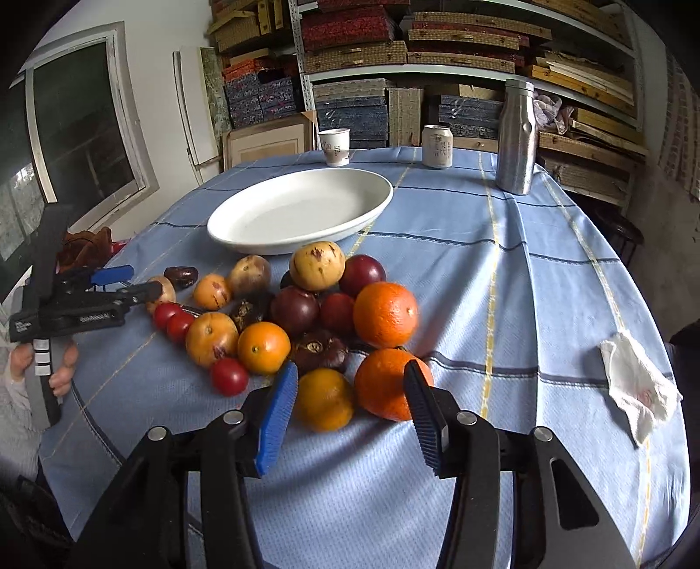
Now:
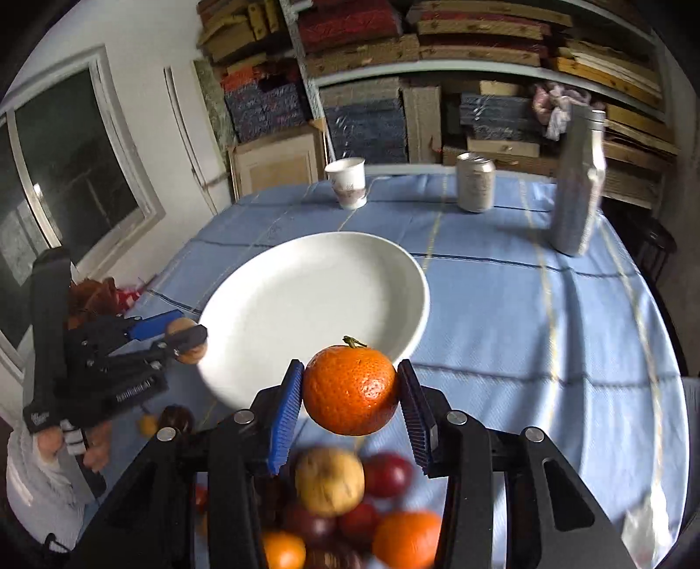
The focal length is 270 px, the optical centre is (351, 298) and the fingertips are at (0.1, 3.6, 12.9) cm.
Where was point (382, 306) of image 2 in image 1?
[356, 210]
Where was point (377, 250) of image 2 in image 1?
[356, 177]
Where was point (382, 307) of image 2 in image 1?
[355, 211]
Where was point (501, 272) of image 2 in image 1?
[452, 196]
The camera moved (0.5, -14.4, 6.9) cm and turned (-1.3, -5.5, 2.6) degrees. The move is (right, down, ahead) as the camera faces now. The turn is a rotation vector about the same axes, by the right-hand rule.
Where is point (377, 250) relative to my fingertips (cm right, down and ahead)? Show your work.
Same point in image 1: (356, 177)
Lens distortion: too large to triangulate
Estimated depth ≈ 32.3 cm
Right of the camera ≈ 3.1 cm
Down from the camera ≈ -5.9 cm
From the fingertips = (right, down, depth) - fingertips = (3.1, -5.9, 32.3) - (0.1, 3.6, 12.9) = (3.0, -9.5, 19.4) cm
Is that point where the fingertips would close? no
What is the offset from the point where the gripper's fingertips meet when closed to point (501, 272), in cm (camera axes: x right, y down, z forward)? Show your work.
Same point in image 1: (452, 196)
Lens distortion: too large to triangulate
Estimated depth ≈ 28.9 cm
Right of the camera ≈ 18.0 cm
Down from the camera ≈ -3.1 cm
From the fingertips = (right, down, depth) - fingertips = (18.0, -3.1, 28.9) - (0.1, 3.6, 12.9) = (17.9, -6.7, 16.0) cm
Is that point where the fingertips would close? no
